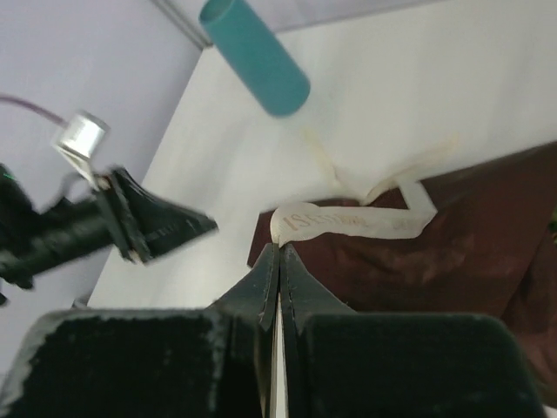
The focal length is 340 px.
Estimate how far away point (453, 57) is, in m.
0.492
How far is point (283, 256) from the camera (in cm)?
12.3
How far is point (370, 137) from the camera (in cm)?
51.8
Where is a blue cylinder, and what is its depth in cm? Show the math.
Location: (240, 35)
Endpoints: (234, 69), (275, 37)
Apparent size = sqrt((275 - 234)^2 + (69 - 37)^2) = 52 px
True size: about 8.2 cm
Depth = focal length * true size / apparent size = 340 * 8.2 / 52 = 53.6 cm
